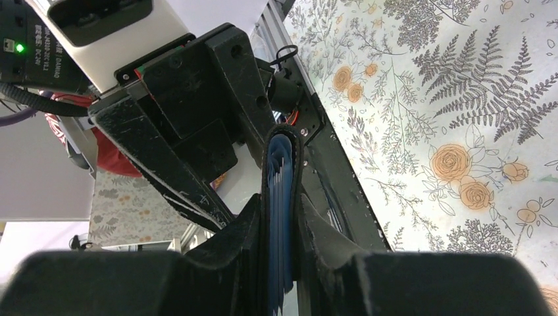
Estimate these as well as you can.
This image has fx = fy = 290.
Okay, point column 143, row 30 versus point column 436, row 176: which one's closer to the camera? Point column 143, row 30
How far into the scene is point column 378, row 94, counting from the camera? About 388 mm
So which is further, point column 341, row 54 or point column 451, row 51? Point column 341, row 54
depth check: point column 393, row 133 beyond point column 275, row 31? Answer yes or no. No
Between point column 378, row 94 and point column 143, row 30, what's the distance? About 316 mm
